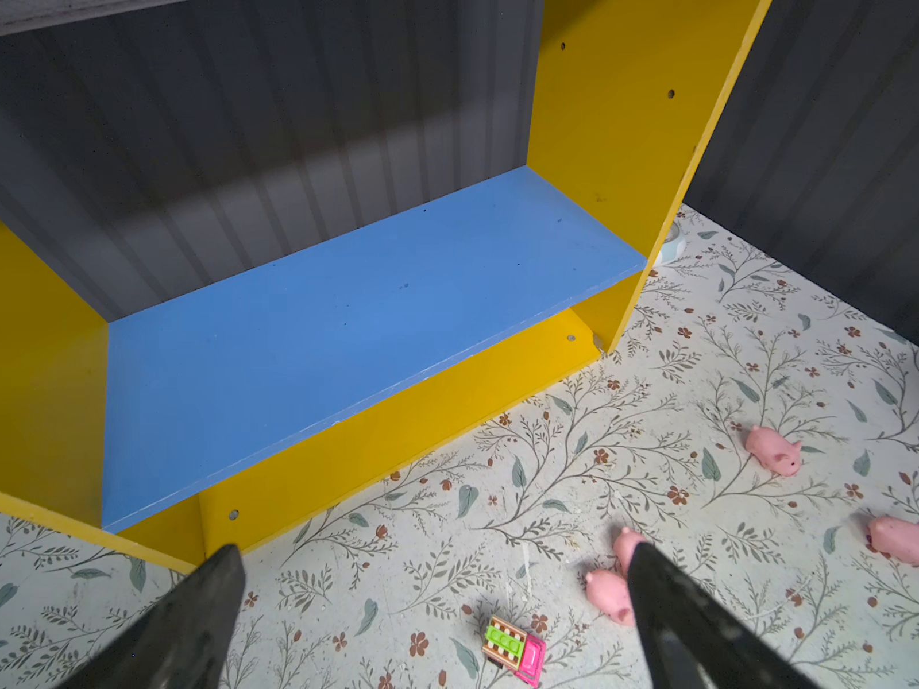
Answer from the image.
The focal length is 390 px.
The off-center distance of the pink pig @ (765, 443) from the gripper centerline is three hundred thirty-two millimetres to the right.
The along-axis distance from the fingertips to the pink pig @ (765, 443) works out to two hundred thirty-seven millimetres.
